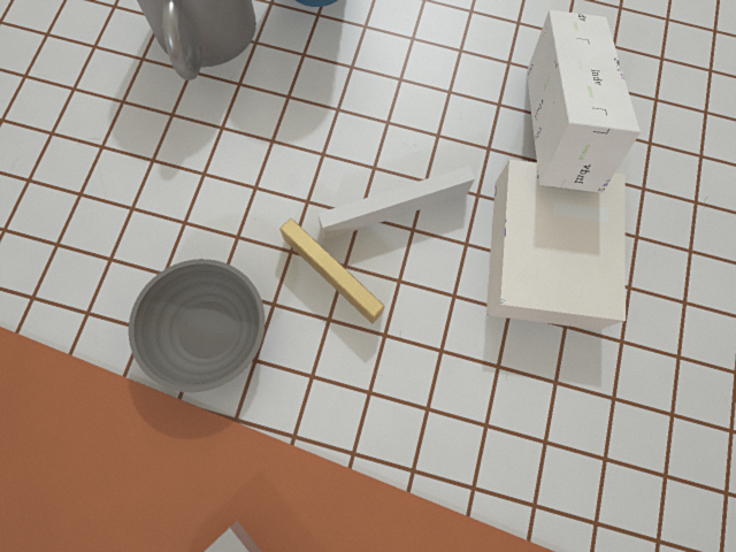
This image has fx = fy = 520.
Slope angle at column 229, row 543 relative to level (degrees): 0
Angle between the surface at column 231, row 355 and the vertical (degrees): 52
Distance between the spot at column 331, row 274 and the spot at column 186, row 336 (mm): 102
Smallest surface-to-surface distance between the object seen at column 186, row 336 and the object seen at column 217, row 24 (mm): 125
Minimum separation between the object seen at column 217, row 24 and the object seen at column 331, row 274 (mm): 119
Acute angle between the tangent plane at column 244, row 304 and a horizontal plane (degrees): 43
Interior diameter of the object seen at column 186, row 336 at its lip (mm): 75
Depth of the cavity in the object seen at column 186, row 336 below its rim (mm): 23
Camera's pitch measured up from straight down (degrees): 15
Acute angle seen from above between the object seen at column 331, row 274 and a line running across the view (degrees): 44
